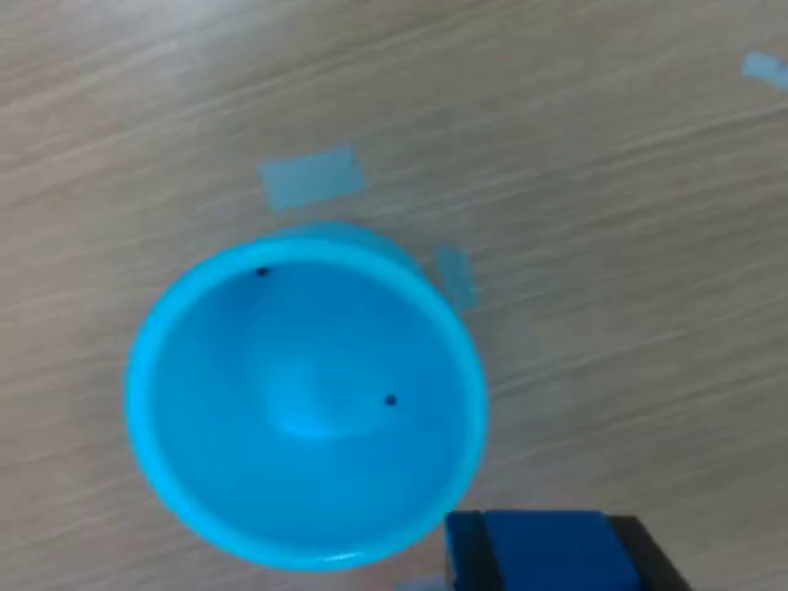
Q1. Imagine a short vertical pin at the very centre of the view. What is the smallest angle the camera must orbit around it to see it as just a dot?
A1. 16 degrees.

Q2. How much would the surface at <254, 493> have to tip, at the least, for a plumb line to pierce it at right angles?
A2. 89 degrees.

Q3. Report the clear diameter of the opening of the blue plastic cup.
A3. 9.0 cm.

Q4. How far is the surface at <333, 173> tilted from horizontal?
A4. 0 degrees.

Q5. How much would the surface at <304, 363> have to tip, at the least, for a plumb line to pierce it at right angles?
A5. 1 degree.

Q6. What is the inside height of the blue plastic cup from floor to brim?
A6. 7.0 cm.

